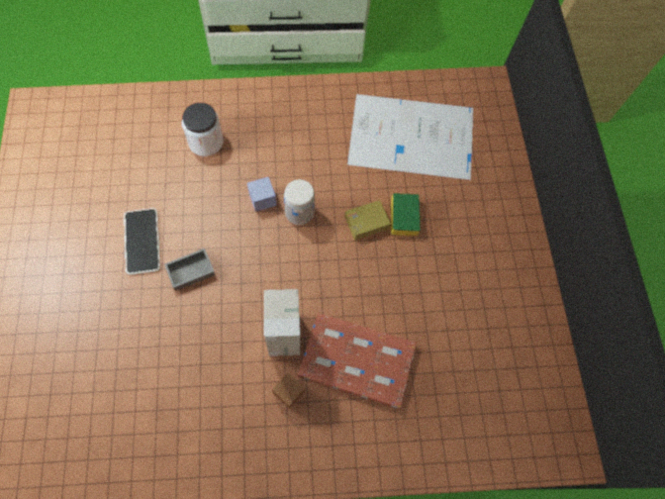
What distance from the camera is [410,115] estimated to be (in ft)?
4.856

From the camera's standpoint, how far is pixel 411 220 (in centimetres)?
133.0

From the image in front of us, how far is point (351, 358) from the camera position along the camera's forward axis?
3.975 feet

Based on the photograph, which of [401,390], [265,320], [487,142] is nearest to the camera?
[265,320]

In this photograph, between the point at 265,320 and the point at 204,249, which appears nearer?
the point at 265,320

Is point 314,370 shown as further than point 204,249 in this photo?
No

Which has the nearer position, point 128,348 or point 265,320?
point 265,320

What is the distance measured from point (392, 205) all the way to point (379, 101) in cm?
30.9

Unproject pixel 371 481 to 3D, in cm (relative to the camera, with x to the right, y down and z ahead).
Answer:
(7.6, 45.4, 114.1)

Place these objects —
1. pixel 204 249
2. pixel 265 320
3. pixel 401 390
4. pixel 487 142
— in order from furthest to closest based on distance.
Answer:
pixel 487 142 > pixel 204 249 > pixel 401 390 > pixel 265 320

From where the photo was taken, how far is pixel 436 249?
1340 mm

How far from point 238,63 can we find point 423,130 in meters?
1.297

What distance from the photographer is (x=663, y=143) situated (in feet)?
7.949

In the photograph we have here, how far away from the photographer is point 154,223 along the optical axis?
4.335 feet

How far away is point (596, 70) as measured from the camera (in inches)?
83.82

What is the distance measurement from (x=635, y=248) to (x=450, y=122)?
1169 mm

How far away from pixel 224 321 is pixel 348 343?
27.4 centimetres

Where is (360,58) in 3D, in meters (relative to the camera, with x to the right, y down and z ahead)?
(0.120, -0.819, 2.500)

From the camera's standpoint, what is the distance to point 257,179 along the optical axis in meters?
1.388

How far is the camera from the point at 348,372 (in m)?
1.200

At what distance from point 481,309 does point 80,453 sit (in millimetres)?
887

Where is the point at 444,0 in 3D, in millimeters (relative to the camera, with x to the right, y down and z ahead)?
(510, -1134, 2673)

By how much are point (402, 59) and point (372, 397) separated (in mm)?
1766
